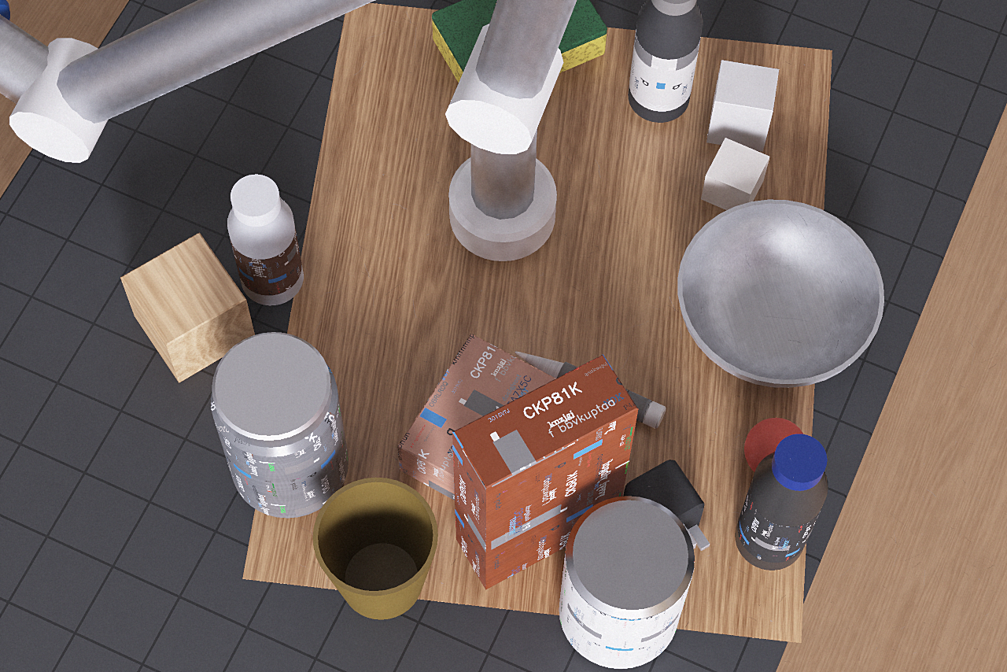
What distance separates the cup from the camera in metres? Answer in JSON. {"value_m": 1.23}
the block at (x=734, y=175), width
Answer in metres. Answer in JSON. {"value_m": 0.04}
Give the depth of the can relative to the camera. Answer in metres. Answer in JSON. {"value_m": 1.11}
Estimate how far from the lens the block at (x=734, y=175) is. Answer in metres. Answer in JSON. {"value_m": 1.31}
